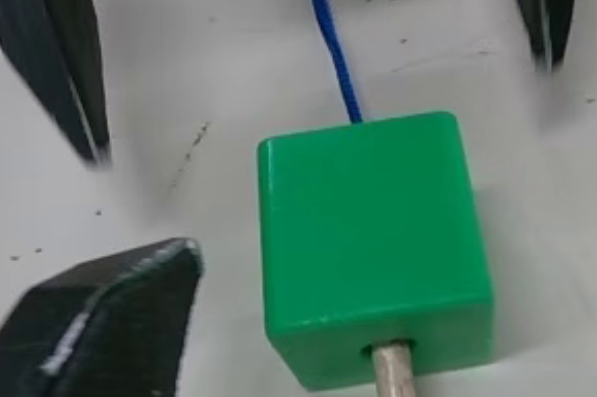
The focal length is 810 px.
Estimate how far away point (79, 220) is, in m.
0.142
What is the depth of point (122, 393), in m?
0.075
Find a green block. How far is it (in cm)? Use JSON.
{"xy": [372, 247], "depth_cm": 10.5}
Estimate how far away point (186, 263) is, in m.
0.099
